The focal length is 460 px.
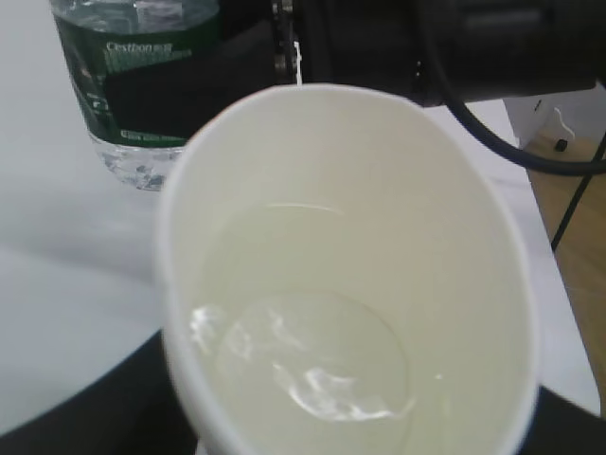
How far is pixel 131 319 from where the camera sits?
221 mm

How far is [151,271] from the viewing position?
245 mm

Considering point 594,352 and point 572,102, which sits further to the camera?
point 572,102

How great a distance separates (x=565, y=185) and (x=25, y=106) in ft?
5.808

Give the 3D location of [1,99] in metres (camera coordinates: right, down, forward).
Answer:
(-0.221, -0.083, 0.344)

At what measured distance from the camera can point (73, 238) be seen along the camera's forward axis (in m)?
0.253

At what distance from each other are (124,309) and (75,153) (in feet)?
0.453

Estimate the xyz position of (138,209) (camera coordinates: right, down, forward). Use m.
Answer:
(-0.098, -0.001, 0.279)

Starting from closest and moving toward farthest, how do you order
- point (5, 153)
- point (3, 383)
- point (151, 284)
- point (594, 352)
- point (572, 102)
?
point (3, 383) < point (151, 284) < point (5, 153) < point (594, 352) < point (572, 102)

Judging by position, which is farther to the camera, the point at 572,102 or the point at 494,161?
the point at 572,102

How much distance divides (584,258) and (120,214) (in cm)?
154.0

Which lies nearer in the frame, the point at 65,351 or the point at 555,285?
the point at 65,351

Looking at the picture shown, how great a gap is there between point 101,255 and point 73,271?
0.016 meters

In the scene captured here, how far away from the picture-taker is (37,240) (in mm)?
248

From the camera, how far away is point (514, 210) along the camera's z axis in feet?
1.155

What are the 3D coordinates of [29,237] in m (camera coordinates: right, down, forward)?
(-0.144, 0.013, 0.249)

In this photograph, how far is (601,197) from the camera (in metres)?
1.741

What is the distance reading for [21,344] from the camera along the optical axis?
0.664ft

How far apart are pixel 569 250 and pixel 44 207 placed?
1556 millimetres

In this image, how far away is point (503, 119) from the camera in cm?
46.5

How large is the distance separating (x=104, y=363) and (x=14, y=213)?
0.374 feet

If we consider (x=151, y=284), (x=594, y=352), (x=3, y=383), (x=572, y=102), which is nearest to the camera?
(x=3, y=383)

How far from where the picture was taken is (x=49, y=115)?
1.113 feet
